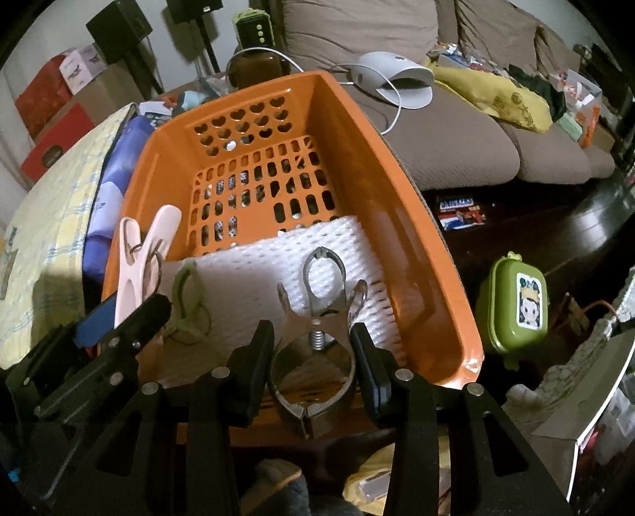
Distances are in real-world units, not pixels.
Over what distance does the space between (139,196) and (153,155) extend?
67 mm

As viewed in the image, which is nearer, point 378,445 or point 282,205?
point 282,205

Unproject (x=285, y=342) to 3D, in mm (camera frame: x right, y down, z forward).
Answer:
(-12, 36, 106)

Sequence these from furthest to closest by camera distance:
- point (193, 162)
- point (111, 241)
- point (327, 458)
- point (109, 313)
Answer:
point (327, 458) > point (193, 162) > point (111, 241) > point (109, 313)

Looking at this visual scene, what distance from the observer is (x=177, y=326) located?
162mm

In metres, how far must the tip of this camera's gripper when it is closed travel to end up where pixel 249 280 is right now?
0.076

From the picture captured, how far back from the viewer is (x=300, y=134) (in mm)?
296

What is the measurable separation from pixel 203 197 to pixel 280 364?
237 mm

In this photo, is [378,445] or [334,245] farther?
[378,445]

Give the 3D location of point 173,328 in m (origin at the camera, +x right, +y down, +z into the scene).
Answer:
(-0.106, 0.050, 0.162)

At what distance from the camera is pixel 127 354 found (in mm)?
85

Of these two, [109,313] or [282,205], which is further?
[282,205]

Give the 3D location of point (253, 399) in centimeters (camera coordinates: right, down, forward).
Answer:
(-2.0, 4.6, 7.2)

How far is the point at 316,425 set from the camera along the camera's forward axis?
7.9 centimetres

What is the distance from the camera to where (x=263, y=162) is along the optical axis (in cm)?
27.4

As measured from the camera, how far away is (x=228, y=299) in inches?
6.91

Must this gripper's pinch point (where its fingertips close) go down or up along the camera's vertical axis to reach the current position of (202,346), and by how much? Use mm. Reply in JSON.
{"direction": "down", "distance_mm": 25}

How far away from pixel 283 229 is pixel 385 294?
112 millimetres

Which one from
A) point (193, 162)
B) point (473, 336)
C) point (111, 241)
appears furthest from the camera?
point (193, 162)

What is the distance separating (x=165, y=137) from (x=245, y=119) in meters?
0.107

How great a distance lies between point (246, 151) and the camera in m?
0.294

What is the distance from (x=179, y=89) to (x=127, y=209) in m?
0.648

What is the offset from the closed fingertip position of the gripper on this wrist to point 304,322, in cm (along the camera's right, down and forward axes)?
(-0.4, -0.8, -1.5)

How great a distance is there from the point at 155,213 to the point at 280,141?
7.22 inches

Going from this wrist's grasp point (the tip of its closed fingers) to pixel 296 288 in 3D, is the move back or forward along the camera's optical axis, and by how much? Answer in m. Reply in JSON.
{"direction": "forward", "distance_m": 0.050}

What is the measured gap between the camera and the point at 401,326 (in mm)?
163

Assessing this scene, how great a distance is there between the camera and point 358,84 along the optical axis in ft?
1.558
